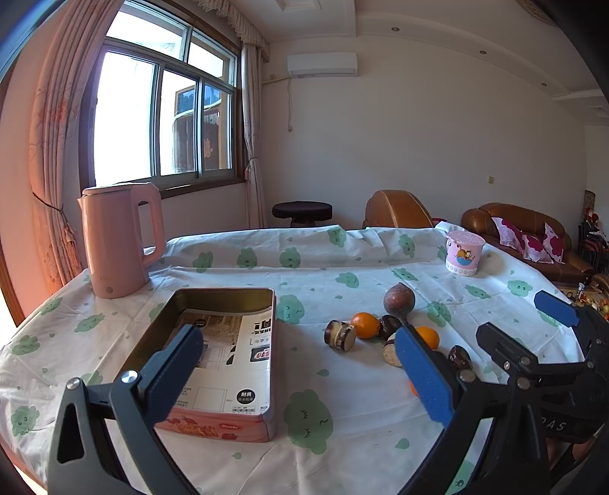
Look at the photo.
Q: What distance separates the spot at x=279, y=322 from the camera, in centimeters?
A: 32.0 centimeters.
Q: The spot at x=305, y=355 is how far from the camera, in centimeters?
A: 25.7 centimeters.
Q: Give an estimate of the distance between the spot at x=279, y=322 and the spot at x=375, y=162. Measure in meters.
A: 2.449 meters.
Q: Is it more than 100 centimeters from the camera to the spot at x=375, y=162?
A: Yes.
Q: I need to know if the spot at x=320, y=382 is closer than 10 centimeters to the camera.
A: No.
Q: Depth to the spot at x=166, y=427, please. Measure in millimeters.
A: 144 millimeters.
